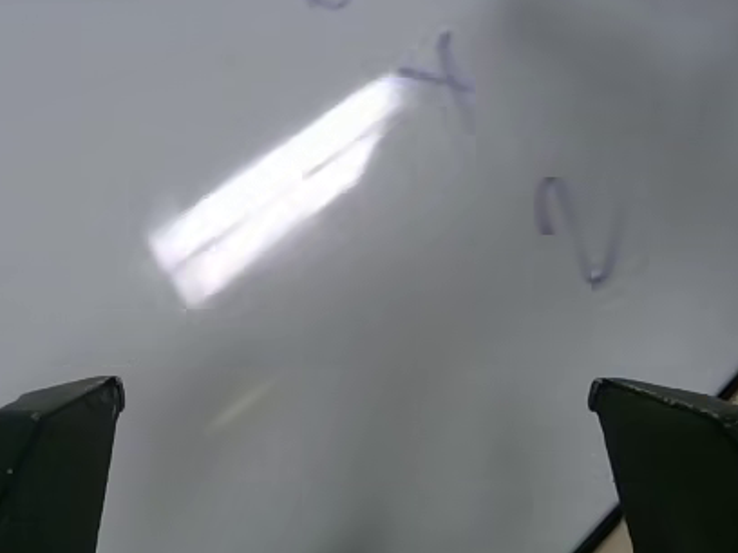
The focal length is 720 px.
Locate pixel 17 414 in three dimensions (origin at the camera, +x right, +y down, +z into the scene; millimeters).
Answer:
(-38, 15, 74)

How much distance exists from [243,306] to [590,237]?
0.363 ft

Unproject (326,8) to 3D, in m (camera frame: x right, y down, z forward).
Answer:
(-0.012, -0.076, 0.209)

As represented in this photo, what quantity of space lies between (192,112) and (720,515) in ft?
0.494

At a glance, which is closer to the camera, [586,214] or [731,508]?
[731,508]

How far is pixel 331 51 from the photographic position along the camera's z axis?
0.675ft

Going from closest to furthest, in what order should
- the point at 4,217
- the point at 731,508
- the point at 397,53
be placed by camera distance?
1. the point at 731,508
2. the point at 4,217
3. the point at 397,53

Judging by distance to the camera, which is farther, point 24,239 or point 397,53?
point 397,53

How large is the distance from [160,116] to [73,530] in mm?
125

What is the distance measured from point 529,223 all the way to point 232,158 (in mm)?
89

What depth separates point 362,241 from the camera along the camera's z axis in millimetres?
192

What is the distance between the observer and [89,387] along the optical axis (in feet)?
0.303

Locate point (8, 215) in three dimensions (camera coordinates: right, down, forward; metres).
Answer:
(-0.081, -0.014, 0.154)

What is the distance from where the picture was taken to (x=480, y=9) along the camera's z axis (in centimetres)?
23.0

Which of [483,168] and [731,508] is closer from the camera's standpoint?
[731,508]

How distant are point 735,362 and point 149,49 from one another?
0.640 feet

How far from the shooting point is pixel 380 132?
20.4 centimetres

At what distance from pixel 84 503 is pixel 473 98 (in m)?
0.173

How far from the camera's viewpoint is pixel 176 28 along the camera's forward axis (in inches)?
7.39

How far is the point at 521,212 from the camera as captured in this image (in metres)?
0.215

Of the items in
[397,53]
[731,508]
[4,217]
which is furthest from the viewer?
[397,53]

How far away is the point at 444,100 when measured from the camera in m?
0.216

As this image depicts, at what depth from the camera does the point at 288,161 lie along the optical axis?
0.190 m
